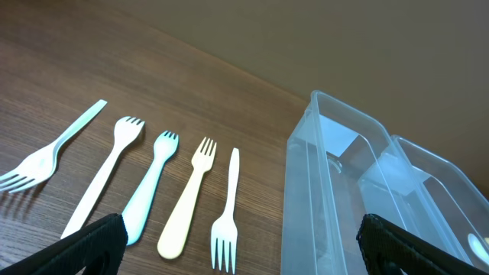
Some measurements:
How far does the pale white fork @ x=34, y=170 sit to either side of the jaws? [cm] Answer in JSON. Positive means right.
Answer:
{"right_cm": -18.3}
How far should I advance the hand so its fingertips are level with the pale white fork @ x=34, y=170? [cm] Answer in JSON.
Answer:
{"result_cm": 10.9}
